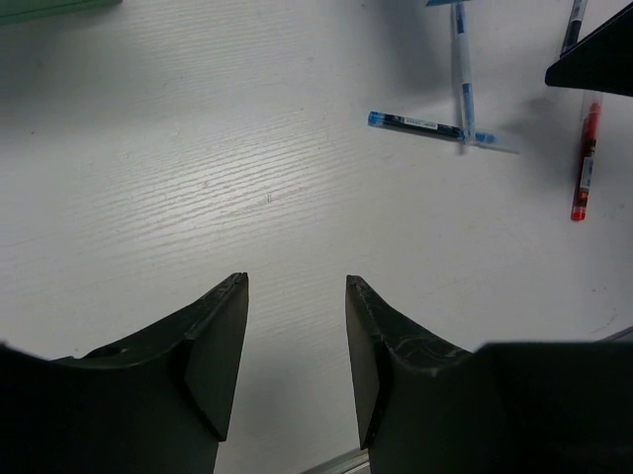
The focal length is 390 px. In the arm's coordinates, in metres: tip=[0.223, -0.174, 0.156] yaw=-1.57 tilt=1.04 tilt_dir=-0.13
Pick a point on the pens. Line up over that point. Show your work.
Pens: pixel (415, 122)
Where the gripper would land: (260, 289)
Gap right in the image ≈ 0.123 m
Gap up in the image ≈ 0.138 m
Image right, in the arm's axes = (cos(yaw), sin(yaw)) = (cos(-1.57), sin(-1.57)) = (0.001, -1.000)
Image up, in the arm's axes = (-sin(yaw), cos(yaw)) = (1.000, 0.001)
Move = gap right × image right + gap up × image up = 0.123 × (0.001, -1.000) + 0.138 × (1.000, 0.001) = (0.138, -0.123) m
Goal = tip + move = (0.223, -0.174) + (0.138, -0.123) = (0.361, -0.297) m
Length of the move = √(0.138² + (-0.123)²) = 0.185 m
Lined up already (within 0.02 m)? 0.185 ≥ 0.02, so no
